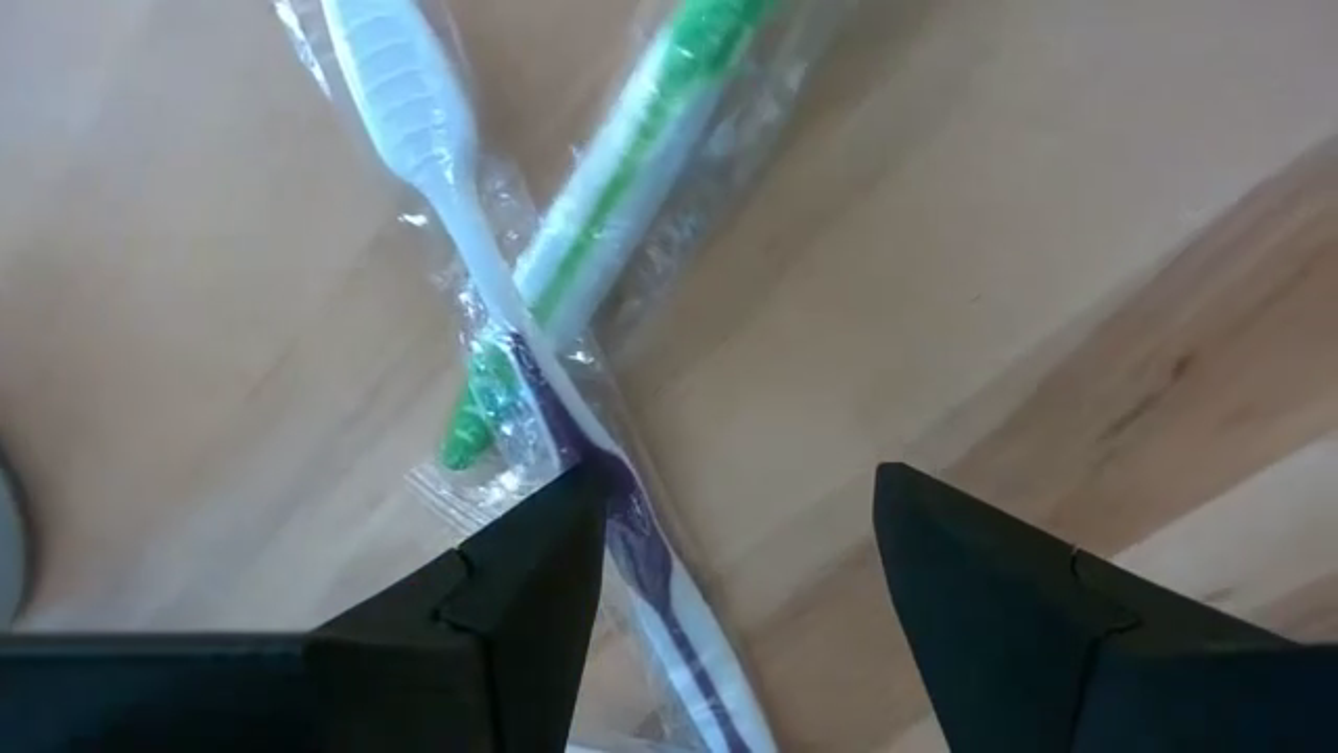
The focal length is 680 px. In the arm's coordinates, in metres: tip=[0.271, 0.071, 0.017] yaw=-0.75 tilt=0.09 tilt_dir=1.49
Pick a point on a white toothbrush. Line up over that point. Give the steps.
White toothbrush: pixel (408, 105)
Going straight down, the gripper lands at: (733, 465)
Offset right in the picture ≈ -0.050 m
Offset up in the picture ≈ 0.060 m
Picture right, in the arm's axes = (cos(yaw), sin(yaw)) = (cos(-0.75), sin(-0.75)) = (0.732, -0.682)
Picture up, in the arm's axes = (-sin(yaw), cos(yaw)) = (0.682, 0.732)
Move = offset right · picture right + offset up · picture up = -0.050 · (0.732, -0.682) + 0.060 · (0.682, 0.732) = (0.004, 0.078) m
New position = tip + move = (0.271, 0.071) + (0.004, 0.078) = (0.275, 0.149) m
Length of the move = √(0.004² + 0.078²) = 0.078 m
Lined up already (within 0.02 m)? 0.078 ≥ 0.02, so no
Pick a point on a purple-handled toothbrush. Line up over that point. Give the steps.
Purple-handled toothbrush: pixel (651, 576)
Going straight down, the gripper lands at: (733, 465)
Offset right in the picture ≈ -0.016 m
Offset up in the picture ≈ -0.024 m
Picture right, in the arm's axes = (cos(yaw), sin(yaw)) = (cos(-0.75), sin(-0.75)) = (0.732, -0.682)
Picture up, in the arm's axes = (-sin(yaw), cos(yaw)) = (0.682, 0.732)
Move = offset right · picture right + offset up · picture up = -0.016 · (0.732, -0.682) + (-0.024) · (0.682, 0.732) = (-0.028, -0.007) m
New position = tip + move = (0.271, 0.071) + (-0.028, -0.007) = (0.243, 0.064) m
Length of the move = √((-0.028)² + (-0.007)²) = 0.029 m
Lined up already (within 0.02 m)? 0.029 ≥ 0.02, so no
